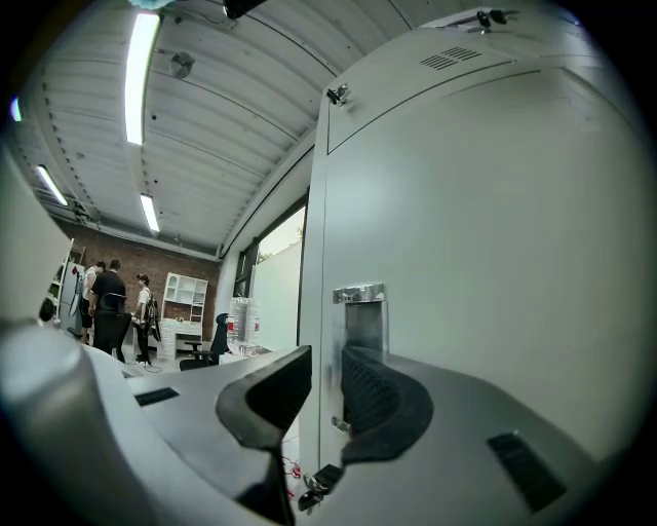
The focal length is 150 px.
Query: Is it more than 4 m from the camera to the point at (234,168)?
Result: No.
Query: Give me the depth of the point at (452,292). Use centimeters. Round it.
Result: 6 cm.
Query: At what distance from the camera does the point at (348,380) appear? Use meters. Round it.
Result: 0.09 m.
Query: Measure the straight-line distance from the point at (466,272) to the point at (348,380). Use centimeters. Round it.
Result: 9 cm.
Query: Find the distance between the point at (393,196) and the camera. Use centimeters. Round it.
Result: 11 cm.
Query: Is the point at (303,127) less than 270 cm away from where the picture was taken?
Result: Yes.
